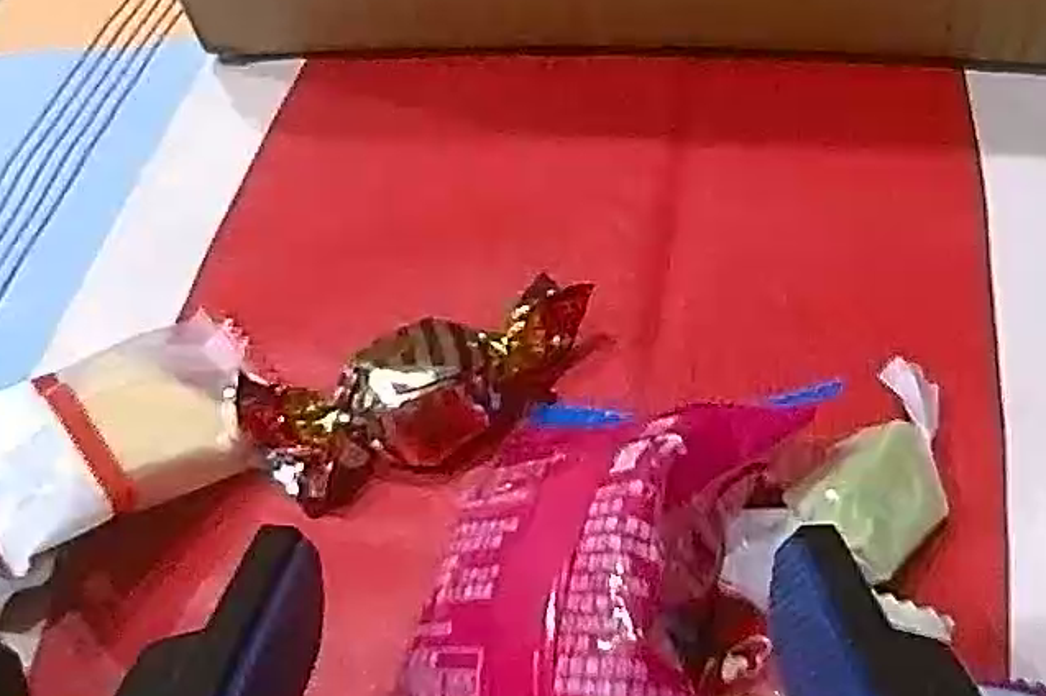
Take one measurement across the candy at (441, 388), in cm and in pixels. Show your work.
True size ≈ 5.6 cm
Opposite edges: (259, 451), (573, 343)
Apparent size = √((573 − 259)² + (451 − 343)²) = 332 px
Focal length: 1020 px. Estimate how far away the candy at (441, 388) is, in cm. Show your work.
Depth = focal length × true size / apparent size = 1020 × 5.6 / 332 = 17.2 cm
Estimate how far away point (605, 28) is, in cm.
22.1
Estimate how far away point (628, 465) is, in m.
0.119
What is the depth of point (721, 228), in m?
0.191
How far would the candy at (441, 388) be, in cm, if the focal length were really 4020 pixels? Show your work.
Depth = focal length × true size / apparent size = 4020 × 5.6 / 332 = 67.8 cm
